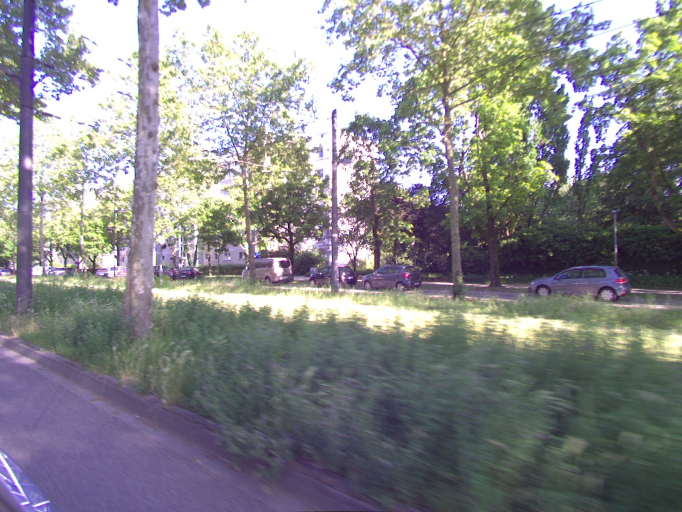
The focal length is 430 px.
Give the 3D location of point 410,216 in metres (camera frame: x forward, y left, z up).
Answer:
(36.26, -5.98, 3.29)

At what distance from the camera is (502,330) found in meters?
8.48

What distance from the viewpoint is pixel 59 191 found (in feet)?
151

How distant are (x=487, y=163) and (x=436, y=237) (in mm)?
16108

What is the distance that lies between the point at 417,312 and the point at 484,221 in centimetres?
1436

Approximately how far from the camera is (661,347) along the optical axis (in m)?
6.69

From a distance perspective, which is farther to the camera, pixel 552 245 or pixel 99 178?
pixel 99 178

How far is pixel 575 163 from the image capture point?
2903 centimetres

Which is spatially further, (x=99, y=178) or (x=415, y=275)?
(x=99, y=178)

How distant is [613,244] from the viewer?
26375 millimetres

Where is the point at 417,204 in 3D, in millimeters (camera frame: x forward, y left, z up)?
(32949, -5934, 3919)

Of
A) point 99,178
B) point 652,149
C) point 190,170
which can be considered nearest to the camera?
point 652,149

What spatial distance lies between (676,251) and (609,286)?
10.4 metres

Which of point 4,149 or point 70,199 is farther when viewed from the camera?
point 70,199

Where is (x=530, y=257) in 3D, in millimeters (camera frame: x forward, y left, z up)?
(30070, -13465, -60)

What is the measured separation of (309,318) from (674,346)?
7104 millimetres

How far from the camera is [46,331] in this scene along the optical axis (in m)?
8.28

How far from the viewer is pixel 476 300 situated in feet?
48.0

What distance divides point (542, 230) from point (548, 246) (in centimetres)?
141

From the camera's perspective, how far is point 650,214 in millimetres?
31541

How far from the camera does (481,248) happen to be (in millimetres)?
38941

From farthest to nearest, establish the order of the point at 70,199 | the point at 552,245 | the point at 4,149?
the point at 70,199 > the point at 4,149 > the point at 552,245

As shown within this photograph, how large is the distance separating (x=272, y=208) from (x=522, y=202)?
19.8m
